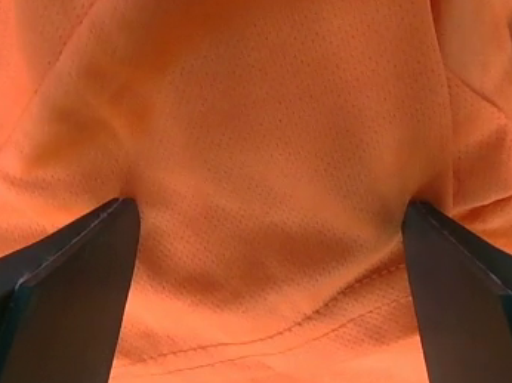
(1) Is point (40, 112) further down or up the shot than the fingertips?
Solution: Up.
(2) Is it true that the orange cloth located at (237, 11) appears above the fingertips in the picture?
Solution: Yes.
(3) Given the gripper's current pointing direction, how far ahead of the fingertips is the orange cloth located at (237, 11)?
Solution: 0.019 m.
